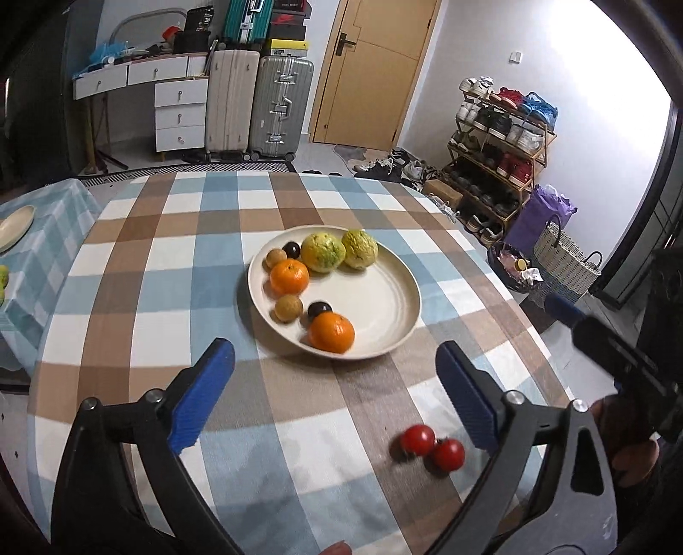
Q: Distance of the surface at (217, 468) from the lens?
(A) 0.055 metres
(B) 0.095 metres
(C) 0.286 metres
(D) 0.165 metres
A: D
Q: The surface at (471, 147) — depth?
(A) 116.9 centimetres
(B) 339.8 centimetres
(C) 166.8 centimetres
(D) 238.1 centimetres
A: C
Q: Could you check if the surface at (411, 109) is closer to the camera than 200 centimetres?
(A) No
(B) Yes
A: A
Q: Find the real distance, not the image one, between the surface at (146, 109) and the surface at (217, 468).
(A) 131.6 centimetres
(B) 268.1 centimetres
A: B
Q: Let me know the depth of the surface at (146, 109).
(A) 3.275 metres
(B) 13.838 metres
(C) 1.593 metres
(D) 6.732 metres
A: C
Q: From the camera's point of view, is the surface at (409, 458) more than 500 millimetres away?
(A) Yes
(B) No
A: B
